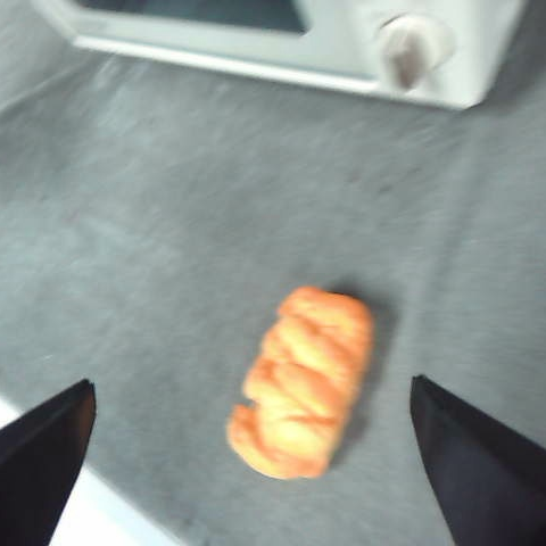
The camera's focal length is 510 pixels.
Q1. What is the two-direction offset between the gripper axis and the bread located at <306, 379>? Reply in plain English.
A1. The gripper should go 2.8 cm right and 8.2 cm down.

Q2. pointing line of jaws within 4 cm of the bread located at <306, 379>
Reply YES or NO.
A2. NO

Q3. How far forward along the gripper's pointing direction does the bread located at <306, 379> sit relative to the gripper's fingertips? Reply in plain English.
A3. About 13.2 cm, forward only.

